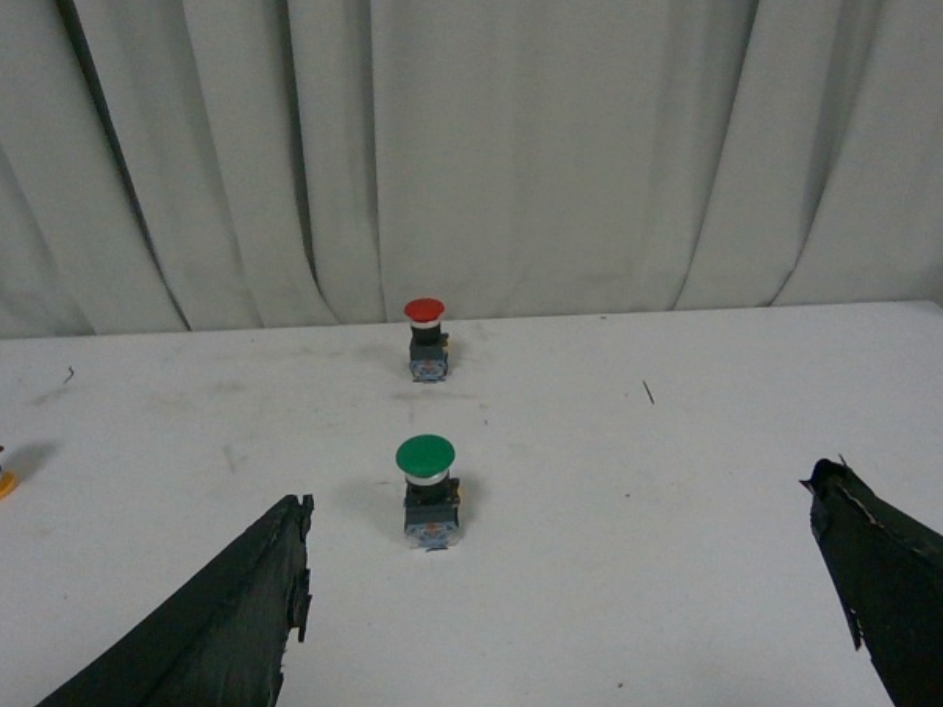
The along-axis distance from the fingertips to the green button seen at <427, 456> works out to 23 centimetres.
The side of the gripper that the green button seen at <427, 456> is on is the left.
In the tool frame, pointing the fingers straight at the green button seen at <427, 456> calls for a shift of 5 centimetres left and 18 centimetres down.
